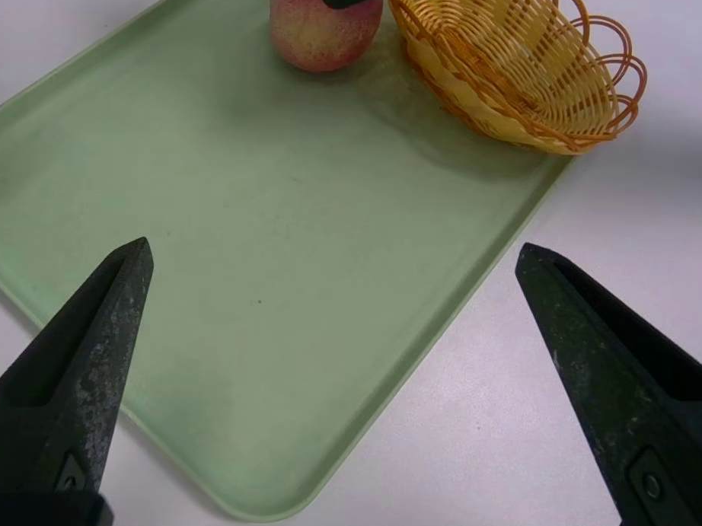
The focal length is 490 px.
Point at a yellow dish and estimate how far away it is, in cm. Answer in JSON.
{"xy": [516, 71], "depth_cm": 33.5}
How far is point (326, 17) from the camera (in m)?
0.276
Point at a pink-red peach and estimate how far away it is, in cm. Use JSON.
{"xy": [323, 33], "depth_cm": 28.3}
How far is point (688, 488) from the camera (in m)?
0.070
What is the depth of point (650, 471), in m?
0.077
